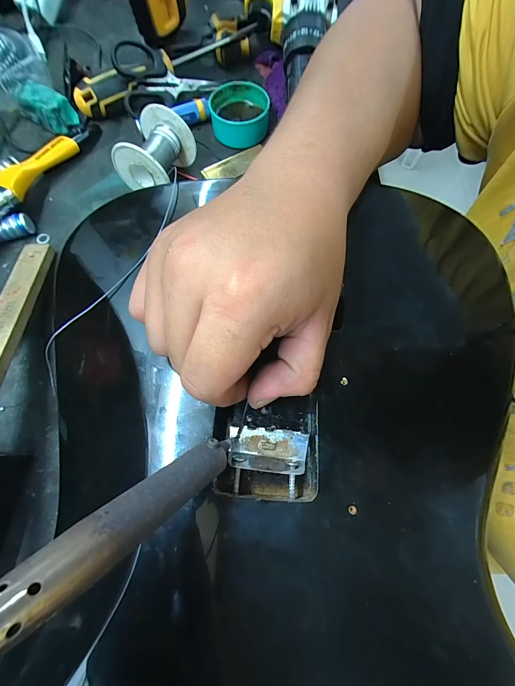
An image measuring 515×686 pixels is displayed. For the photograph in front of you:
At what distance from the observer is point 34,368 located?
220 mm

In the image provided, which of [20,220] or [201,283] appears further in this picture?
[20,220]

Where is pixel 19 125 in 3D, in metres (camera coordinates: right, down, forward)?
(-0.257, -0.236, 0.308)

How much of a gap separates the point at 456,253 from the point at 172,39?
0.387 metres

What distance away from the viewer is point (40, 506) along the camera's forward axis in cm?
18.9

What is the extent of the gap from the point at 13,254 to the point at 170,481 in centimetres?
26.7

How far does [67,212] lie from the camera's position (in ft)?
0.885

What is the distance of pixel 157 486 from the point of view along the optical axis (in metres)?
0.105

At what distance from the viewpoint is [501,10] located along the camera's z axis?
18.5 centimetres

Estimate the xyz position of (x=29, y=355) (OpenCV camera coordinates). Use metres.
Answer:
(-0.178, 0.010, 0.222)

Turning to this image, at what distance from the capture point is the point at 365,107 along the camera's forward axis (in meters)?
0.179

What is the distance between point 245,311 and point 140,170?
22.1cm

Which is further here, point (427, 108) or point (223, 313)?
point (427, 108)

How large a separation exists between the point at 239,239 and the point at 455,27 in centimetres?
25.3

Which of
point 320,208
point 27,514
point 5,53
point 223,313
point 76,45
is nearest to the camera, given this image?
point 223,313

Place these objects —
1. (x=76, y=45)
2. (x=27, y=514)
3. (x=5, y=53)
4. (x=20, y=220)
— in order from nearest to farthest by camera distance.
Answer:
1. (x=27, y=514)
2. (x=20, y=220)
3. (x=5, y=53)
4. (x=76, y=45)

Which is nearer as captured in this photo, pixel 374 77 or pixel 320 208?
pixel 320 208

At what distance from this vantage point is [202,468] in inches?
4.82

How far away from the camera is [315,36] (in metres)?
0.277

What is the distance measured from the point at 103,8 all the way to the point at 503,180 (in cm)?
55.8

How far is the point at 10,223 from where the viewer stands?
244mm

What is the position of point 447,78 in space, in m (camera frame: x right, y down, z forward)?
(0.149, -0.207, 0.223)

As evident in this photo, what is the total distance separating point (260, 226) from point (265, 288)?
30mm
